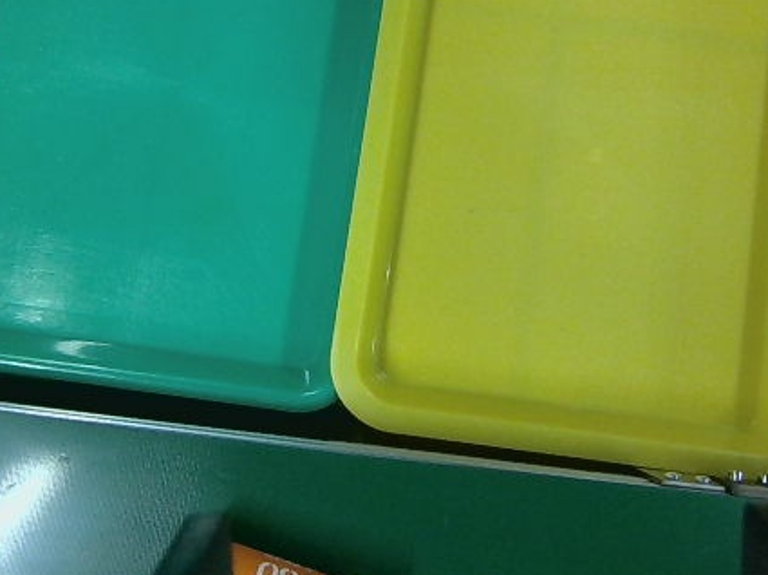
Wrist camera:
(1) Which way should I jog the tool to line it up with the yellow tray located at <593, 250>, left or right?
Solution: Right.
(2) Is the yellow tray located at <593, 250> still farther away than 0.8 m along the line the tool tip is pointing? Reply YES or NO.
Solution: NO.
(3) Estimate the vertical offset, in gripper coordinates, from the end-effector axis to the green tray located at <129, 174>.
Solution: 0.051 m up.
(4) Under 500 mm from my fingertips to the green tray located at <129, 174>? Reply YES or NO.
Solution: YES.
